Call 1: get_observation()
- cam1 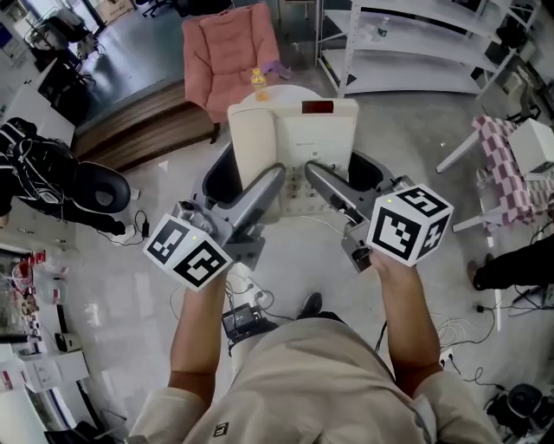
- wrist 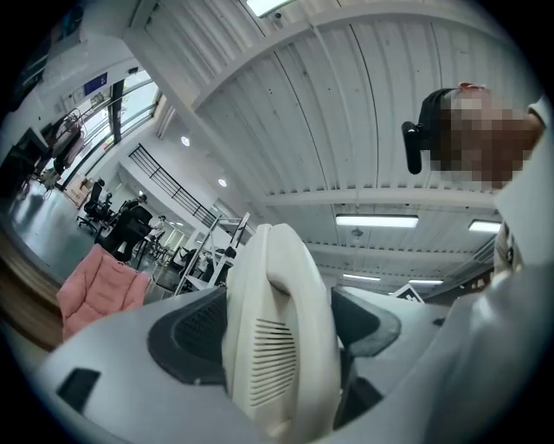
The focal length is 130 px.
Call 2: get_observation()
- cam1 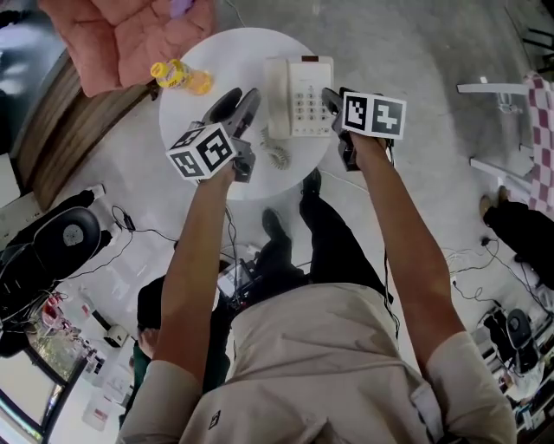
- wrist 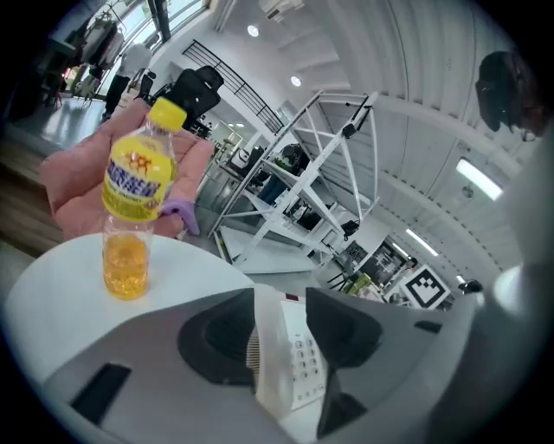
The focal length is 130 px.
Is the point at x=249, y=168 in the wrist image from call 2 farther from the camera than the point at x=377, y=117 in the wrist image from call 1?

yes

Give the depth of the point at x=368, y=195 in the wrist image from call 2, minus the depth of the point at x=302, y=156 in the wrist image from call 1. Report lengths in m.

0.45 meters

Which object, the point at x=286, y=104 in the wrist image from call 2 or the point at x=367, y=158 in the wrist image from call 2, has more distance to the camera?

the point at x=286, y=104 in the wrist image from call 2

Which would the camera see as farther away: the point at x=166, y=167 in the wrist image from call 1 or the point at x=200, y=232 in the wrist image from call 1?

the point at x=200, y=232 in the wrist image from call 1

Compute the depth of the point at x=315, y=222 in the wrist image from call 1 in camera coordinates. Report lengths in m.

roughly 2.80 meters

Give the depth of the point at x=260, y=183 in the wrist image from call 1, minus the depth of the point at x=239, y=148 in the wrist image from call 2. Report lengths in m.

-2.84 meters

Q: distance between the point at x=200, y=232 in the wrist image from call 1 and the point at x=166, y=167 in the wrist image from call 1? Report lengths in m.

roughly 3.75 meters

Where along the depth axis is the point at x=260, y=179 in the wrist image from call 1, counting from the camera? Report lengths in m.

roughly 2.28 meters

